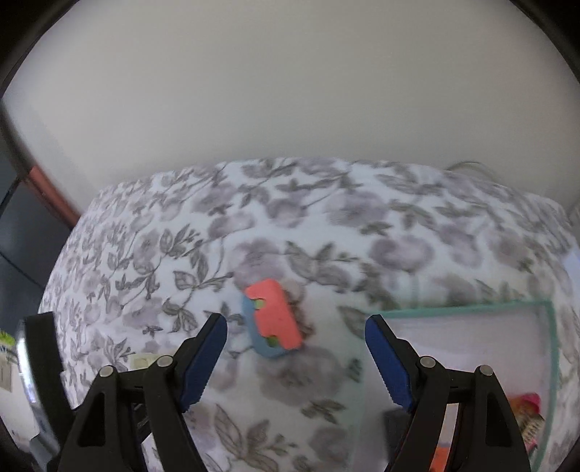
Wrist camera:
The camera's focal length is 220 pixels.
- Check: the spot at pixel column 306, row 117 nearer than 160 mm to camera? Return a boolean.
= False
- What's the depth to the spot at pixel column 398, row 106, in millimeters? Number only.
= 234
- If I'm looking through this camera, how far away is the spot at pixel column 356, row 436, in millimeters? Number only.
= 135
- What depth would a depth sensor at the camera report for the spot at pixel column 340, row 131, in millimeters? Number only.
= 295
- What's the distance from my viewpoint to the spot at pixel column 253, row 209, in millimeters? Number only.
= 284
